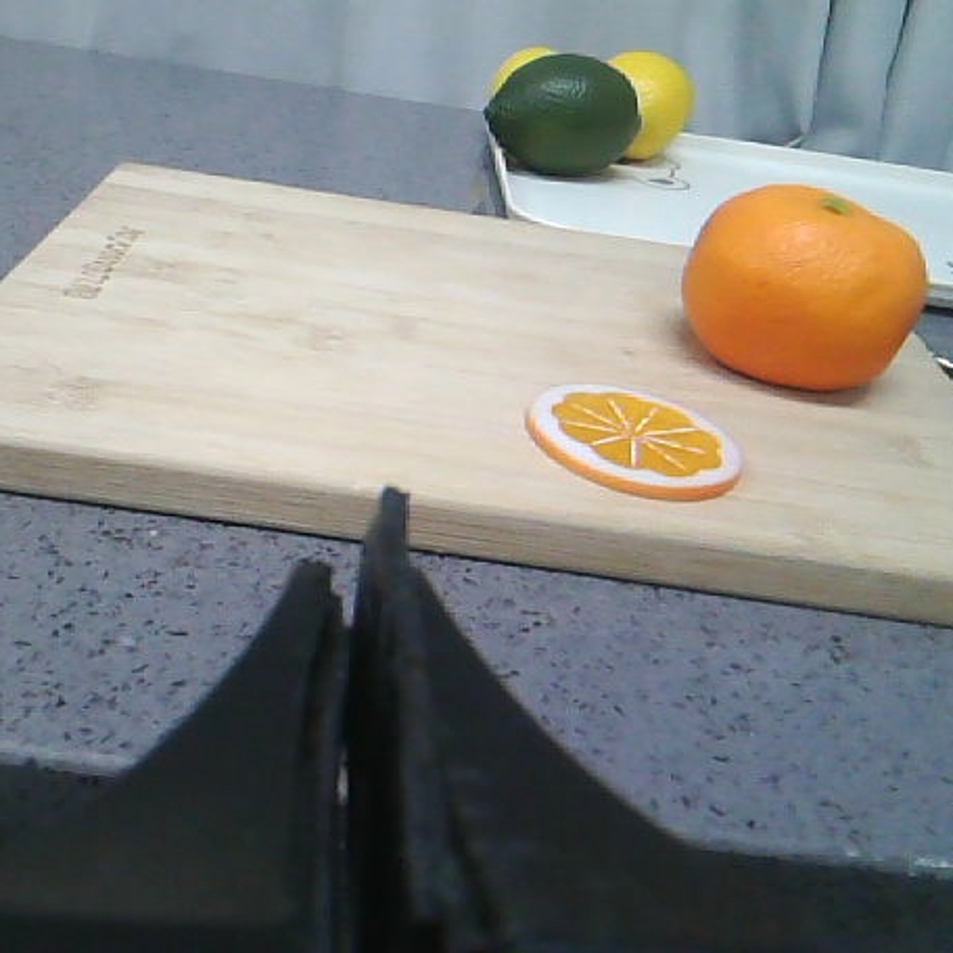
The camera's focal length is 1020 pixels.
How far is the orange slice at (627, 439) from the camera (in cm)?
26.8
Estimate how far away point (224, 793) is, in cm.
7.1
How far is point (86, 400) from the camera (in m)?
0.27
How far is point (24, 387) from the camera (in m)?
0.27
